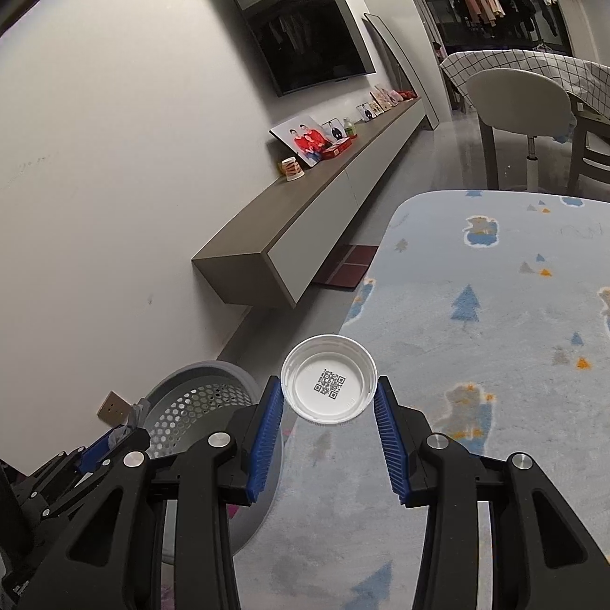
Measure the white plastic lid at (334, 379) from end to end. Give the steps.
True span ≈ 4.1 cm
Edges: (281, 379), (377, 379)
Apparent span = 377 - 281 = 96 px
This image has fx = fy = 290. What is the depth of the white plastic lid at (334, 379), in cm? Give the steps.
Distance = focal length × true span / apparent span = 290 × 4.1 / 96 = 12.4 cm
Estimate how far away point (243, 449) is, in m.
0.077
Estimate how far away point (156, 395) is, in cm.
35.4
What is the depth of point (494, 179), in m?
0.974
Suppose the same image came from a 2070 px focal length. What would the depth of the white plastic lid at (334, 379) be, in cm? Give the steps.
Distance = focal length × true span / apparent span = 2070 × 4.1 / 96 = 88.4 cm
